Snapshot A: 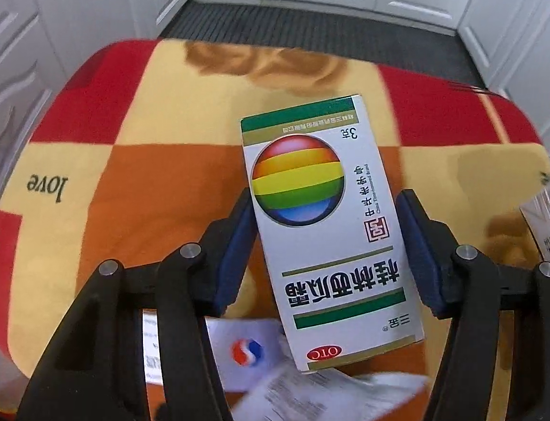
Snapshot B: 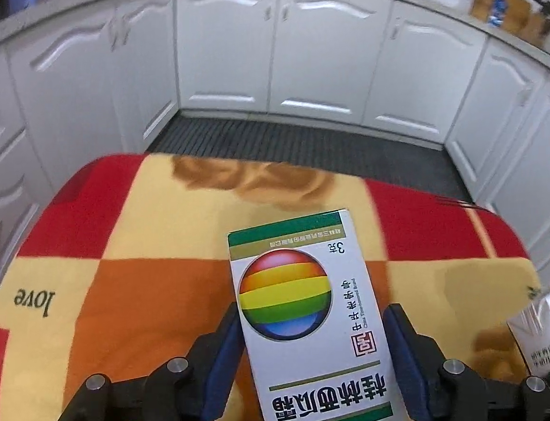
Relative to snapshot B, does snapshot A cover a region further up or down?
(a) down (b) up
a
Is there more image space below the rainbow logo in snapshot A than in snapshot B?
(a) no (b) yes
b
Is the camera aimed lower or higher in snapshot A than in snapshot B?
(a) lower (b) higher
a
